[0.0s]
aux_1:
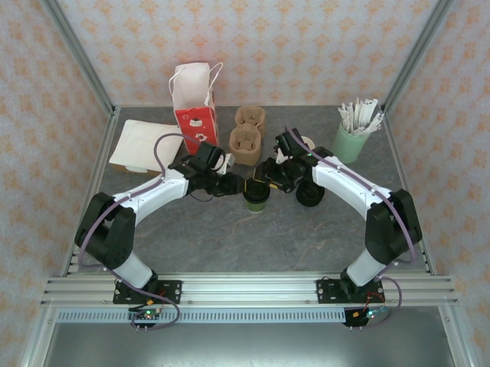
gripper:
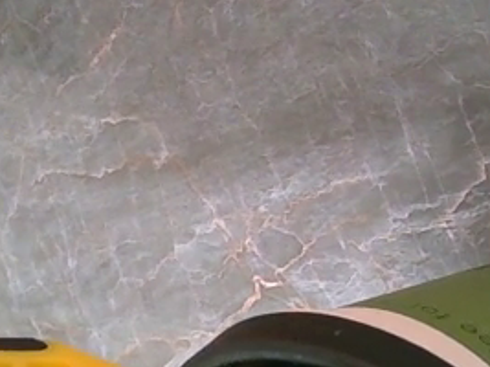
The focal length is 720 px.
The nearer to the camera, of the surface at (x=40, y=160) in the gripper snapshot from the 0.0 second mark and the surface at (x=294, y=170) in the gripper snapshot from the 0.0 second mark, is the surface at (x=294, y=170) in the gripper snapshot from the 0.0 second mark.
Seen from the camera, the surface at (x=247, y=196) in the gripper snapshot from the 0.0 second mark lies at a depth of 27.2 cm.
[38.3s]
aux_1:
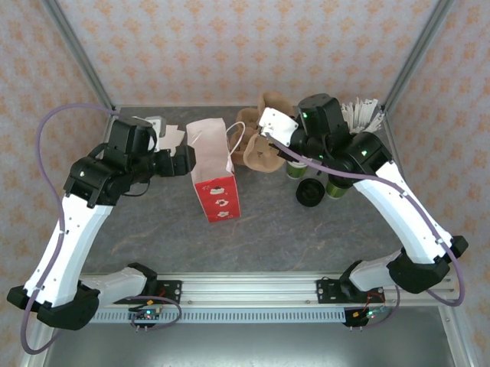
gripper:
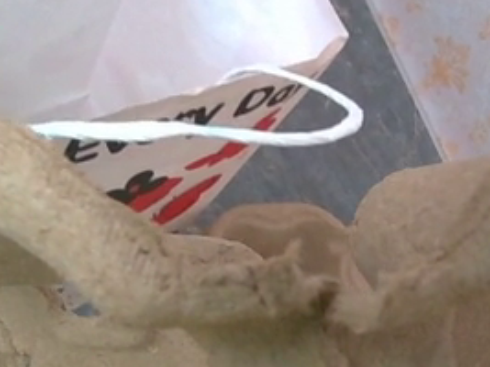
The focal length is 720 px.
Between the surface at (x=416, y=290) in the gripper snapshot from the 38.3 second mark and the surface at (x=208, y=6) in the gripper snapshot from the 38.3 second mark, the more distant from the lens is the surface at (x=208, y=6) in the gripper snapshot from the 38.3 second mark.
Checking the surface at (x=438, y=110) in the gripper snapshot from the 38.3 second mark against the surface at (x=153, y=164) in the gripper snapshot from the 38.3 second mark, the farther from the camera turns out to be the surface at (x=438, y=110) in the gripper snapshot from the 38.3 second mark.
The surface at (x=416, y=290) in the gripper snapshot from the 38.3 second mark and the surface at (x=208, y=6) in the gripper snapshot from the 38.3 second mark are 30.0 cm apart.
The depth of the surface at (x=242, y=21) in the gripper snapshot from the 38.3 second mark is 33.4 cm.
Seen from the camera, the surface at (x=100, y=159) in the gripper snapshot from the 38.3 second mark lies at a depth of 25.0 cm.
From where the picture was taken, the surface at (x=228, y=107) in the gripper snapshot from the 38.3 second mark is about 27.8 cm away.
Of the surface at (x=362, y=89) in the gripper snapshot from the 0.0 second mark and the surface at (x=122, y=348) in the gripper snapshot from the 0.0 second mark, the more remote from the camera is the surface at (x=122, y=348) in the gripper snapshot from the 0.0 second mark.
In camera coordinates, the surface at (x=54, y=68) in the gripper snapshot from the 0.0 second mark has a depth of 34.3 cm.
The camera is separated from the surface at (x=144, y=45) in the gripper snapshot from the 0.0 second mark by 29.7 cm.
